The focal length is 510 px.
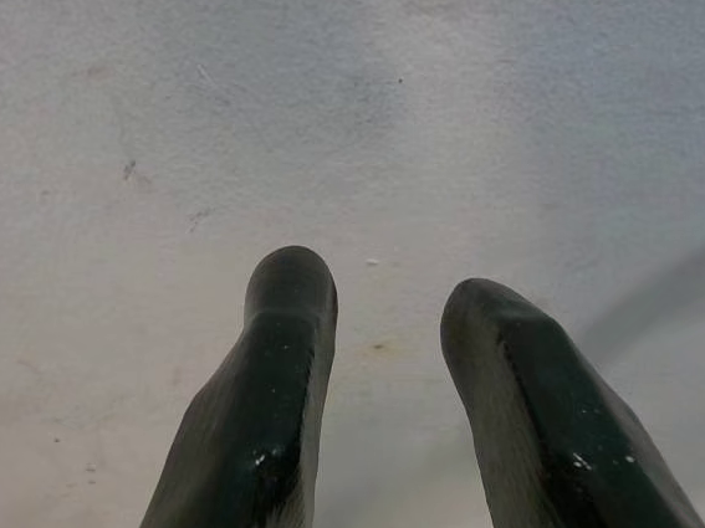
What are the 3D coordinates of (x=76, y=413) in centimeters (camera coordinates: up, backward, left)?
(-9.2, -31.7, 17.0)

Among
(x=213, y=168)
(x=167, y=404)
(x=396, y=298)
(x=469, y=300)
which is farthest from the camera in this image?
(x=167, y=404)

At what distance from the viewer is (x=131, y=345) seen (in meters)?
0.279

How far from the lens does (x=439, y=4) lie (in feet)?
0.578

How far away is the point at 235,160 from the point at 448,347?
0.457ft

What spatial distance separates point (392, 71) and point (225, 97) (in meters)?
0.063

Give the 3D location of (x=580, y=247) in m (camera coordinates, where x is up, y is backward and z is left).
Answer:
(0.008, -0.250, -0.112)

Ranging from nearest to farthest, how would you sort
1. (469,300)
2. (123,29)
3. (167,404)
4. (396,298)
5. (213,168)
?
(469,300) < (123,29) < (213,168) < (396,298) < (167,404)

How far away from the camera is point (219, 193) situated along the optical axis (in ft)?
0.720

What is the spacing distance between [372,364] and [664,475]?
0.238 m

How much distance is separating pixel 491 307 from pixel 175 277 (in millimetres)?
198

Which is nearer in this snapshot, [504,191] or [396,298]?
[504,191]

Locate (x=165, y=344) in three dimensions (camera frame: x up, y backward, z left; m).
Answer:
(-0.044, -0.279, 0.102)

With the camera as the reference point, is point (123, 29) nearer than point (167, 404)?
Yes

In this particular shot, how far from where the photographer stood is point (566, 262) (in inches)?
10.08

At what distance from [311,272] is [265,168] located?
128 millimetres

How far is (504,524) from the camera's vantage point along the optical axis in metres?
0.073

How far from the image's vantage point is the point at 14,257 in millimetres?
237

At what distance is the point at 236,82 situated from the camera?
190 millimetres

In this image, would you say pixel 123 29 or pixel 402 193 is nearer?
pixel 123 29

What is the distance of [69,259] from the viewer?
23.9 centimetres

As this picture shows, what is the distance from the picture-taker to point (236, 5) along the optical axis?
0.173m

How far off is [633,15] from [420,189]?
0.329 ft
